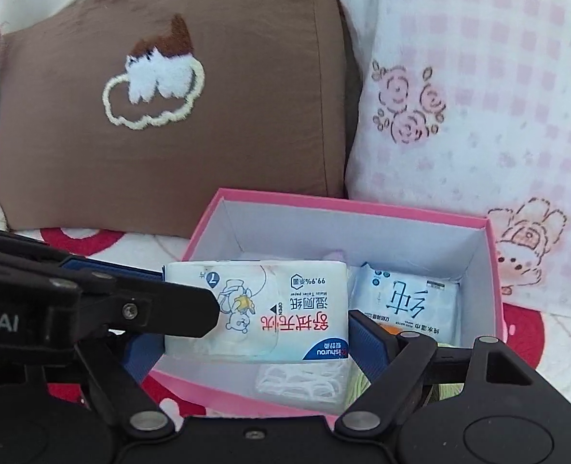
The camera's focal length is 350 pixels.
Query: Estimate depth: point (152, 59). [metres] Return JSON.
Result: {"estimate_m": 0.34}
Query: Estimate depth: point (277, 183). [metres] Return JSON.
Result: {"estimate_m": 0.37}
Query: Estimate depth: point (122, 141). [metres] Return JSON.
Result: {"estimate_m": 0.39}
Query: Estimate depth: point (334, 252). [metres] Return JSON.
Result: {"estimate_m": 0.40}
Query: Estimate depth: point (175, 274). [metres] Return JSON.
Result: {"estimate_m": 0.14}
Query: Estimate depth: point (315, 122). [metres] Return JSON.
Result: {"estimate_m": 0.34}
